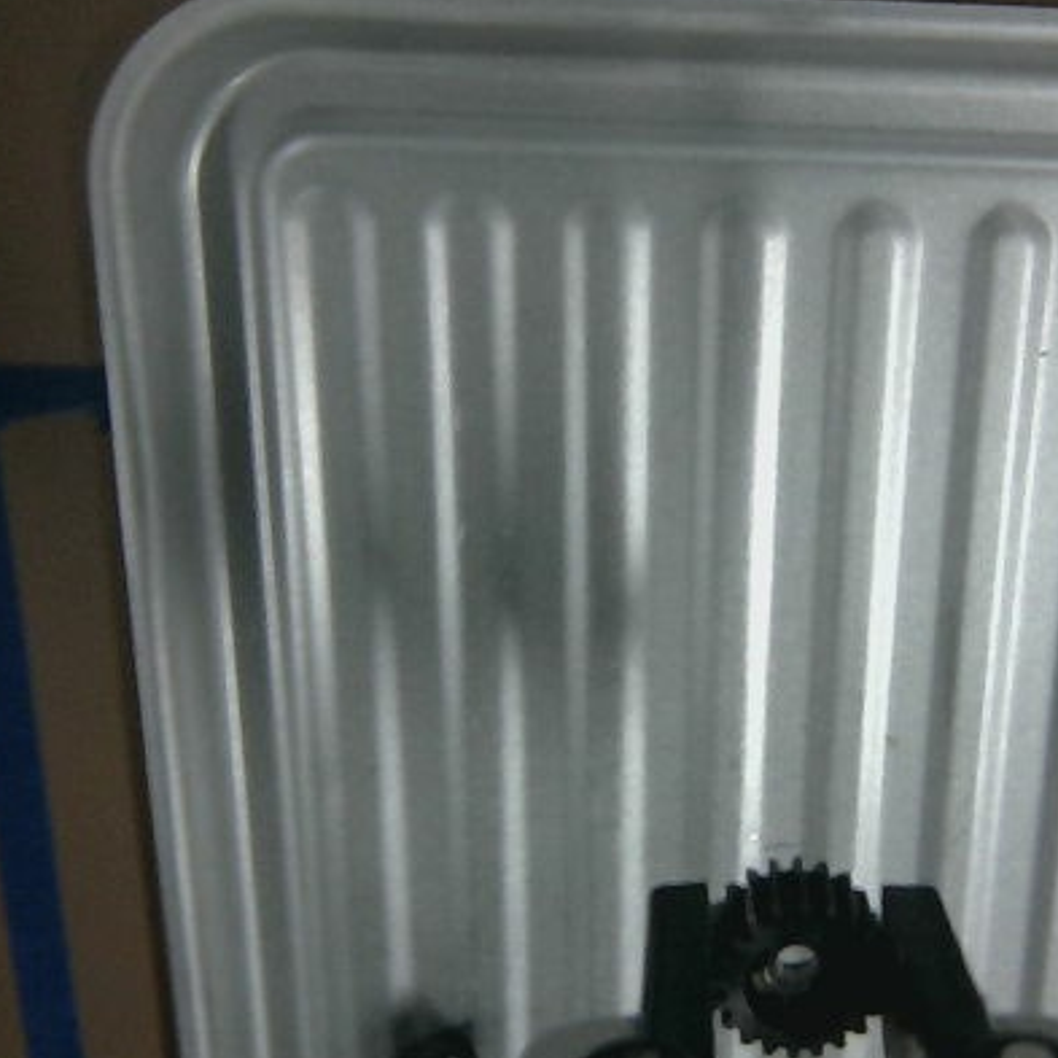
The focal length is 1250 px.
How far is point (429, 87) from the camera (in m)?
0.179
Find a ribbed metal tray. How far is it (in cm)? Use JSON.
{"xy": [706, 437], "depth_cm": 19.5}
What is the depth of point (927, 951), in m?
0.134
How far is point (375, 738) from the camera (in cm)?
20.6
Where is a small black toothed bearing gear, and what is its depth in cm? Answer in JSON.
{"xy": [795, 959], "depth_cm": 14.0}
